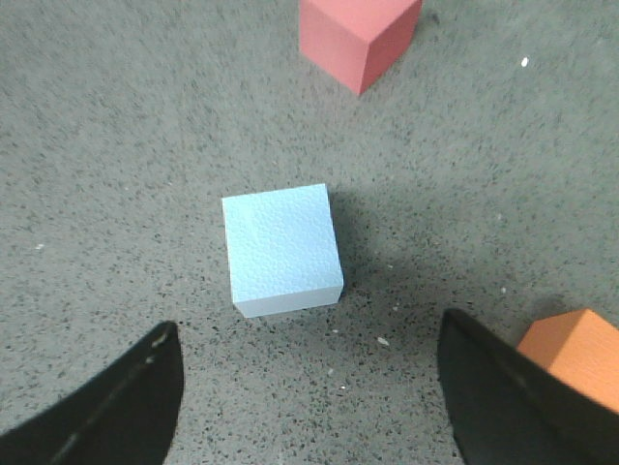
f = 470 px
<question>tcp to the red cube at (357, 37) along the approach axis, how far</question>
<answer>235 millimetres</answer>
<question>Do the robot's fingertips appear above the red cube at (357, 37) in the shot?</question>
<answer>no</answer>
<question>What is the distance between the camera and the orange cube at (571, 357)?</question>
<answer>239 millimetres</answer>
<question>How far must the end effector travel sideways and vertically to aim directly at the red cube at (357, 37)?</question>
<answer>right by 28 millimetres, up by 74 millimetres</answer>
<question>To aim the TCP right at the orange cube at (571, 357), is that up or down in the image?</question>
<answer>down</answer>
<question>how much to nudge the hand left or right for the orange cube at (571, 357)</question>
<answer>right by 128 millimetres</answer>
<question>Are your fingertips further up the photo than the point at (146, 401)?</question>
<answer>yes</answer>
